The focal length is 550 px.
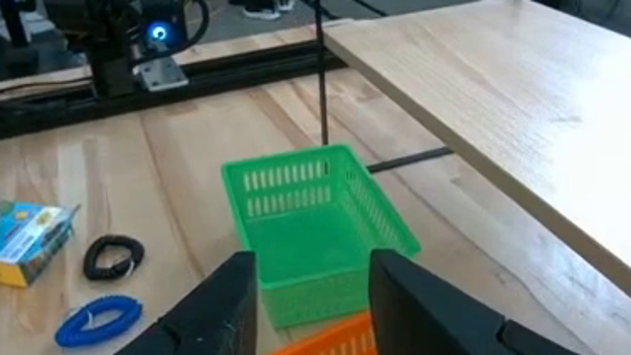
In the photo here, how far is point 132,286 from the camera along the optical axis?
0.415 meters

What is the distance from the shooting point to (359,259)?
0.434 m

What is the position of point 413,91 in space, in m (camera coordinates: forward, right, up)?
(0.359, 0.062, 0.055)

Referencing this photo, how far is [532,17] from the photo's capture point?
18.73 inches

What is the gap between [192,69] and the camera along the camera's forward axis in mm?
728

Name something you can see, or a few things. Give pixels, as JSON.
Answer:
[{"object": "blue coiled band", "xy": [100, 322]}, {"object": "black band", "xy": [113, 254]}]

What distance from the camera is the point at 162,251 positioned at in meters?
0.449

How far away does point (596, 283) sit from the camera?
41.6 centimetres

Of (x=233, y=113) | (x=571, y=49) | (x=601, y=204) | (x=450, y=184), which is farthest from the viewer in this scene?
(x=233, y=113)

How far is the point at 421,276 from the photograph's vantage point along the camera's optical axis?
0.305ft

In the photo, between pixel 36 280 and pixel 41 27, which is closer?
pixel 36 280

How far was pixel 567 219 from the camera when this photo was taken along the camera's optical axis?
0.246 meters

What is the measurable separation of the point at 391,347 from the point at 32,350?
0.354 metres

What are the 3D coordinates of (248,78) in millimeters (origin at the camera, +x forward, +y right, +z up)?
(715, -89, 129)

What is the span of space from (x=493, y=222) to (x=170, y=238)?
0.276 m

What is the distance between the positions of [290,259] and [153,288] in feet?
0.356

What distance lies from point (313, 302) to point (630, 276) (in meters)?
0.194

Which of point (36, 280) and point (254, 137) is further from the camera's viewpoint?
point (254, 137)
